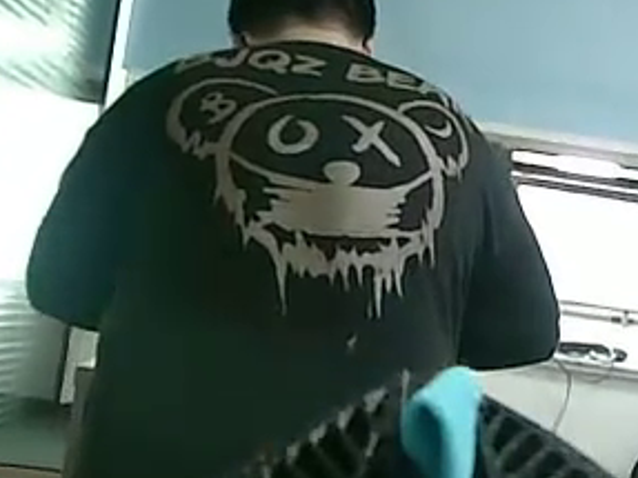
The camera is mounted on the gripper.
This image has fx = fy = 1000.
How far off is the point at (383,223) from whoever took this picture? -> The point at (383,223) has a depth from the camera of 104.9 cm.
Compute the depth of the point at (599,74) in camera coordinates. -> The z-distance from the camera to the point at (599,74) is 211.3 cm.
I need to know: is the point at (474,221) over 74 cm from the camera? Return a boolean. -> True
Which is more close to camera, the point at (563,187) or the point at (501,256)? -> Measured from the camera, the closer of the point at (563,187) and the point at (501,256) is the point at (501,256).
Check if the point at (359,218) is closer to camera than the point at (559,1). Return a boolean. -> True
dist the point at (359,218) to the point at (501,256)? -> Straight-line distance, the point at (359,218) to the point at (501,256): 18.5 cm.
